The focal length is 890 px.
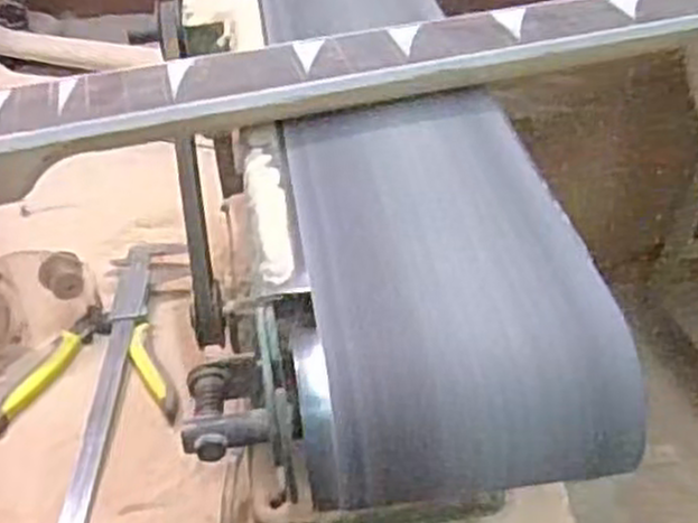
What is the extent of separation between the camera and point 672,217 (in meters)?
1.606

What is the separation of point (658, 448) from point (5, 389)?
1.255 metres

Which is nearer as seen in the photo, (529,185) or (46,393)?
(529,185)

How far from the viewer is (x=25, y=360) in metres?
0.686

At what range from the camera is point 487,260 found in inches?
12.73

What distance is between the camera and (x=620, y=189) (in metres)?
1.644

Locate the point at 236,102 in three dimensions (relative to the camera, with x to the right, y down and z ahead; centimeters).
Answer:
(-5.1, -7.2, 39.4)

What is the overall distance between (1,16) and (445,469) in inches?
39.77

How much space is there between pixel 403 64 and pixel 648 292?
4.433 feet

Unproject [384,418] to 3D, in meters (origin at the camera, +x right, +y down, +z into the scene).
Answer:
(0.011, 0.049, 0.282)

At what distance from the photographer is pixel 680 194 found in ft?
5.218

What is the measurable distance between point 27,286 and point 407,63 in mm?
399

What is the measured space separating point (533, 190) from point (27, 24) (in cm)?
94.2

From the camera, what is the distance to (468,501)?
54.8 centimetres

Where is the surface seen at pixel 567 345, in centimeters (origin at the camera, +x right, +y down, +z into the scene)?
(7.1, 2.7, 29.4)

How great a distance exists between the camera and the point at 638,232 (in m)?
1.651

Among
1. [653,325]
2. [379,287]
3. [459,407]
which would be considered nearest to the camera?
[459,407]

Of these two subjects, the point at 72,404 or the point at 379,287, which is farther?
the point at 72,404

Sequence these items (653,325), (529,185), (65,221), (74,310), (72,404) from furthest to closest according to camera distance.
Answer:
(653,325), (65,221), (74,310), (72,404), (529,185)

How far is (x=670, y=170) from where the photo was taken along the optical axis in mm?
1597

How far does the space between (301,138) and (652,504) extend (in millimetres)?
1327

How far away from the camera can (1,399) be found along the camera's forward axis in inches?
25.35

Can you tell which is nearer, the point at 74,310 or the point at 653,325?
the point at 74,310
